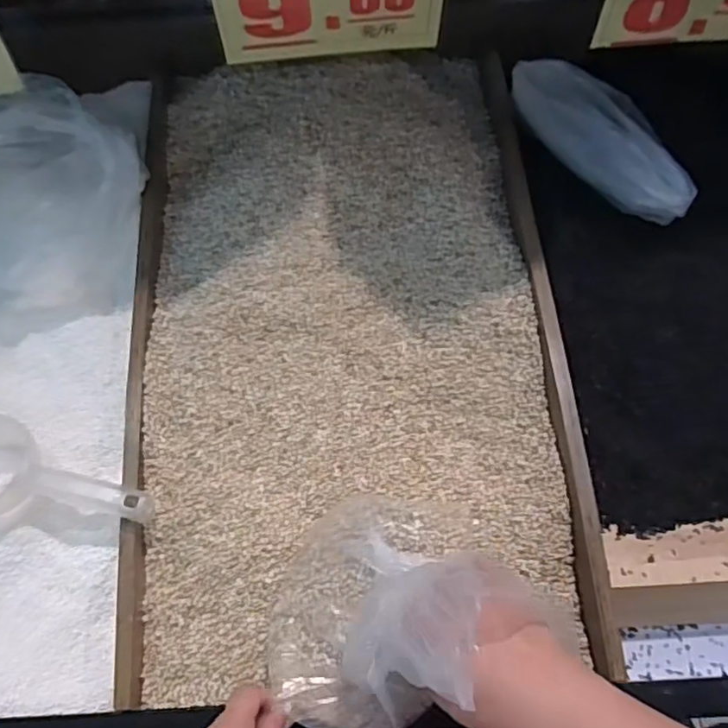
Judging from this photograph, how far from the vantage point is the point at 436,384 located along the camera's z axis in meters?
0.647

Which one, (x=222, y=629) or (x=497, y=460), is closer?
(x=222, y=629)

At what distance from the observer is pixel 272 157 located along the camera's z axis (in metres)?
0.703

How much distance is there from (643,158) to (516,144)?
133 millimetres

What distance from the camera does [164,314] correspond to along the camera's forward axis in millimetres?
651

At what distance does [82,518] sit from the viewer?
573mm

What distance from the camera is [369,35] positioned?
662 mm

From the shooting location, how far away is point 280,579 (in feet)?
1.725

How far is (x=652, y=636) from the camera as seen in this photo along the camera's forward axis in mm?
634

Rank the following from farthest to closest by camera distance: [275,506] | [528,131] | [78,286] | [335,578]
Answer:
[528,131] > [78,286] > [275,506] > [335,578]

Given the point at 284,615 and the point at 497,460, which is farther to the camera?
the point at 497,460

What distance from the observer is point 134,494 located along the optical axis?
52.1 centimetres

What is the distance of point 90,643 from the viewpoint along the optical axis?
0.522 metres

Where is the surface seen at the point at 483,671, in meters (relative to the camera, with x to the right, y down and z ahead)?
(0.073, 0.192, 0.362)

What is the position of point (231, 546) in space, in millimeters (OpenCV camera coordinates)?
(-120, 167, 534)

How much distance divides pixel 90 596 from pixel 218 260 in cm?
36.0

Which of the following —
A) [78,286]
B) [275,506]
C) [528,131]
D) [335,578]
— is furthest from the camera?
[528,131]

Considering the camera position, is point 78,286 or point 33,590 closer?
point 33,590

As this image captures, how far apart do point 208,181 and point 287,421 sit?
31.4cm

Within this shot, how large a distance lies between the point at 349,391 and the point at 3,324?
38.7 centimetres

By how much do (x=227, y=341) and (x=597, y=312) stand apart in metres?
0.383

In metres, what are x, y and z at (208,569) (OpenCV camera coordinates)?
(-0.142, 0.189, 0.533)

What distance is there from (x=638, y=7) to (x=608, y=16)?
0.026 metres
